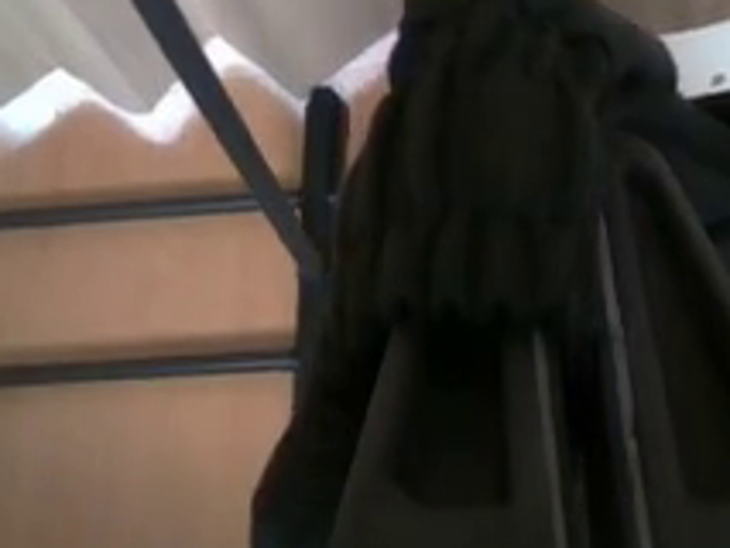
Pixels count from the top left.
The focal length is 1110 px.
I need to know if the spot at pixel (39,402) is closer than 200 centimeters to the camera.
Yes.
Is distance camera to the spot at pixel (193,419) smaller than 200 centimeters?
Yes.
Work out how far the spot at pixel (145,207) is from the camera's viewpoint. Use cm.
Roughly 115.1 centimeters.
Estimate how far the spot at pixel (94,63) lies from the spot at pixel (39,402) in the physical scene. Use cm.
Roughly 32.9 centimeters.
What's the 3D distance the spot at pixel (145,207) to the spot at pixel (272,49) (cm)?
Roughly 20.9 centimeters.
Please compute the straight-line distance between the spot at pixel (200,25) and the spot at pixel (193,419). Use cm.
Roughly 40.0 centimeters.
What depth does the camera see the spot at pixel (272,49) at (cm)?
Roughly 108.8 centimeters.
